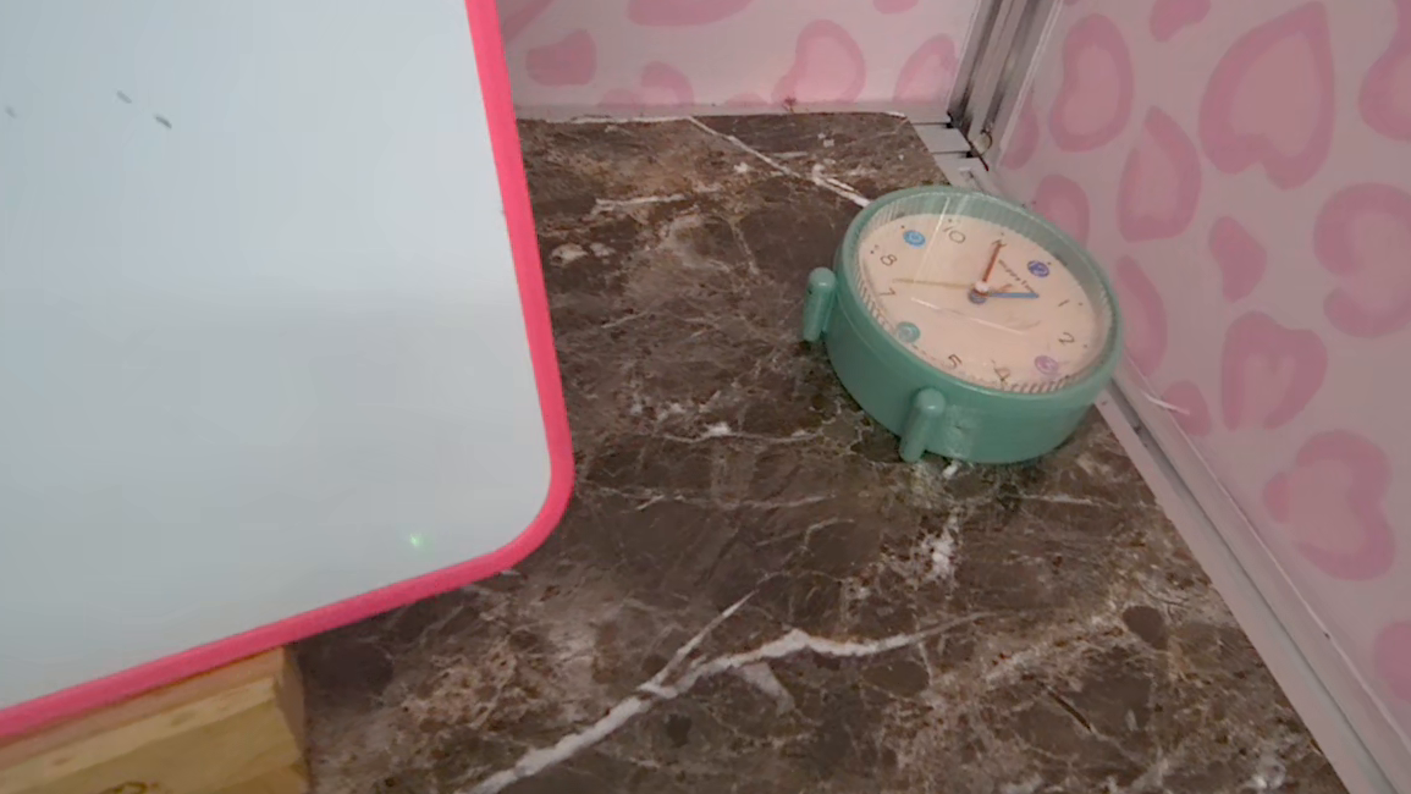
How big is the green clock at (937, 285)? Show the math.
Physical size ~ 12.5 cm
Edges: (869, 204), (1064, 437)
Size in the image = sqrt((1064 - 869)**2 + (437 - 204)**2) = 304 px
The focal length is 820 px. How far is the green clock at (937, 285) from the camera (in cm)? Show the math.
Depth = focal length * physical size / size in the image = 820 * 12.5 / 304 = 33.7 cm
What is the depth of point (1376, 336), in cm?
34.8
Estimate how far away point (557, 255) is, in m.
0.363
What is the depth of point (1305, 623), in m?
0.371
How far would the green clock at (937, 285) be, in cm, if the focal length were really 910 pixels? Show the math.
Depth = focal length * physical size / size in the image = 910 * 12.5 / 304 = 37.4 cm
